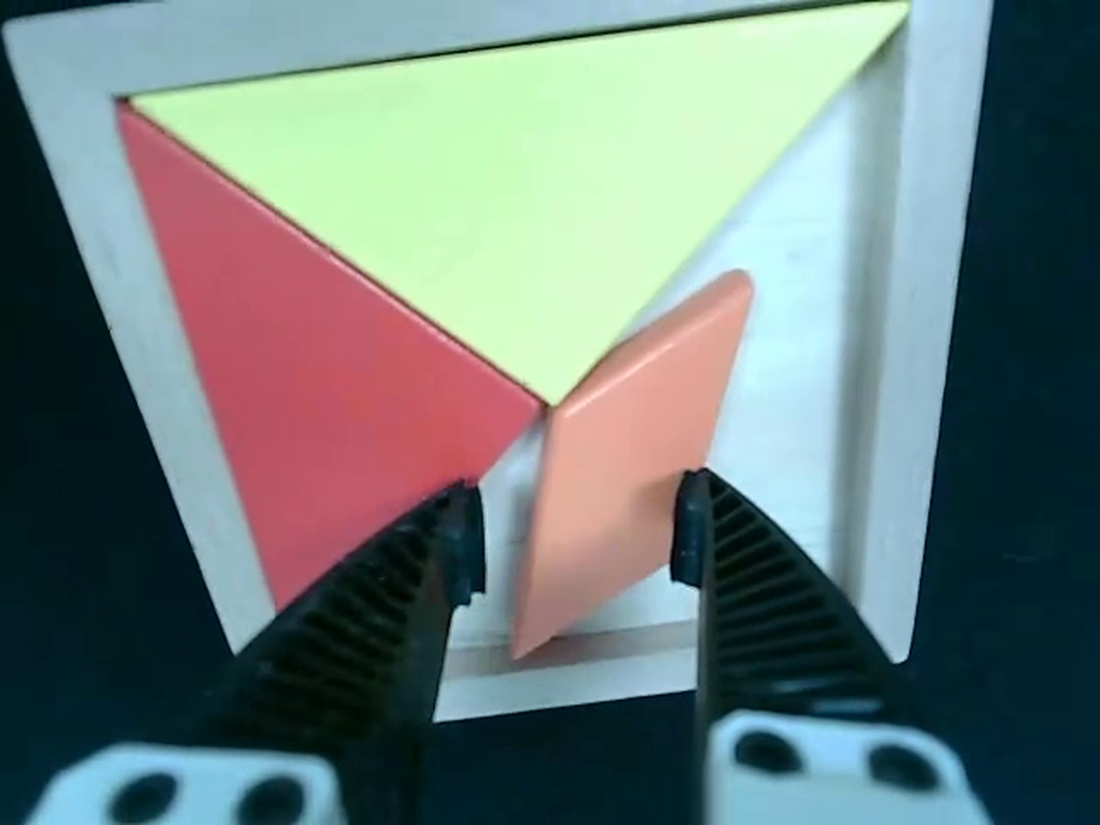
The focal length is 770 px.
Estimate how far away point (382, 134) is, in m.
0.110
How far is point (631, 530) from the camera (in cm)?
14.2
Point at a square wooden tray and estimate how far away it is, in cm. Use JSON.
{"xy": [846, 236], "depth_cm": 12.4}
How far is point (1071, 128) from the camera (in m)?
0.121
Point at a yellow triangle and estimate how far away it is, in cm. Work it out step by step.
Pixel: (521, 189)
Edges: (519, 47), (564, 393)
Span in the image = √((564 - 519)² + (393 - 47)²) = 349 px
Physical span ≈ 5.1 cm
Distance from the camera = focal length × physical span / span in the image = 770 × 5.1 / 349 = 11.3 cm
